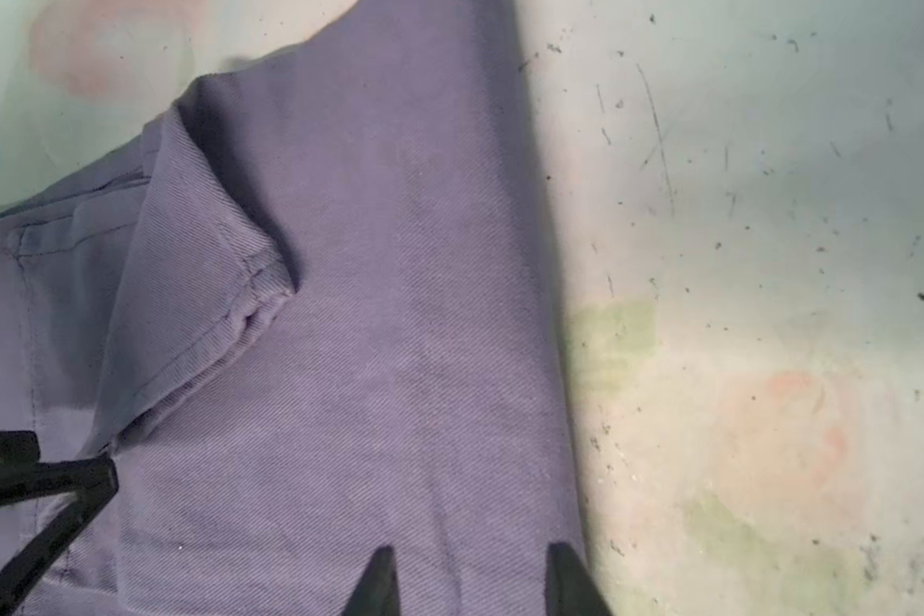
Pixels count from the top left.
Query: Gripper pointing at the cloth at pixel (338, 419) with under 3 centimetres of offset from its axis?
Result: No
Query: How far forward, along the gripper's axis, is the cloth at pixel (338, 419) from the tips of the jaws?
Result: 10.1 centimetres
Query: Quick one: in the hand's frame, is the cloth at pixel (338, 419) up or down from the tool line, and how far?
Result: 6.1 centimetres down
